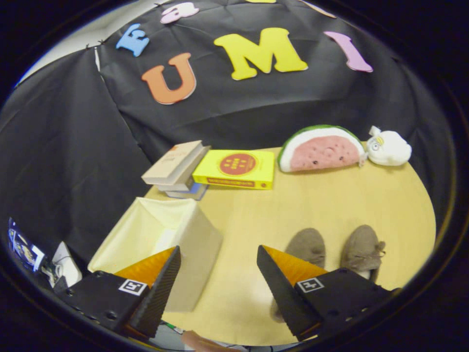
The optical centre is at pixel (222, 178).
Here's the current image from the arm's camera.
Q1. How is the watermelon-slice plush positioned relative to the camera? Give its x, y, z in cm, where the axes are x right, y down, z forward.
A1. (30.1, -10.5, 40.4)

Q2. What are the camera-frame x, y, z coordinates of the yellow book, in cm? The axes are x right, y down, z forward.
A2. (5.0, -3.8, 52.0)

